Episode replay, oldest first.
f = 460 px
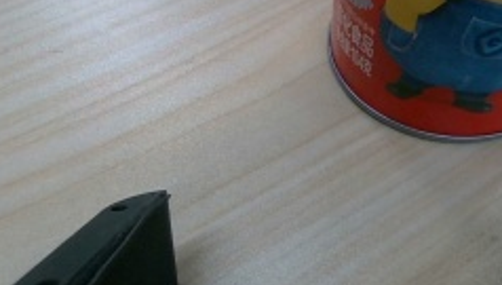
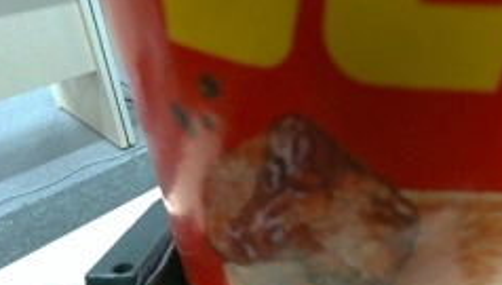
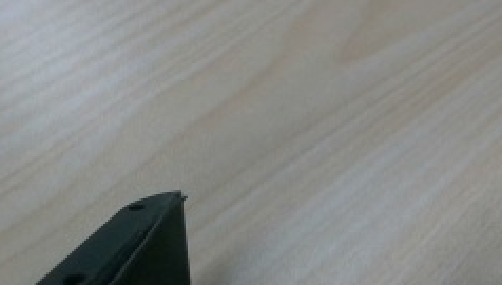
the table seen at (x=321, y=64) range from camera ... 15.1 cm
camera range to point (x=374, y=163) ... 12.6 cm
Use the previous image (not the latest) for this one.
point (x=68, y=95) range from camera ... 204.0 cm
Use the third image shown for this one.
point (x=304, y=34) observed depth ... 15.9 cm
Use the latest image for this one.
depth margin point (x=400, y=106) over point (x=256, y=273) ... 2.3 cm
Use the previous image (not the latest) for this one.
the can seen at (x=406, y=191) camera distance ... 4.3 cm
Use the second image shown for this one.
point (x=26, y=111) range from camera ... 219.9 cm
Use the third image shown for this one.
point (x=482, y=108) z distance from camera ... 13.2 cm
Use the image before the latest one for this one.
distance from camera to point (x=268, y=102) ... 4.3 cm
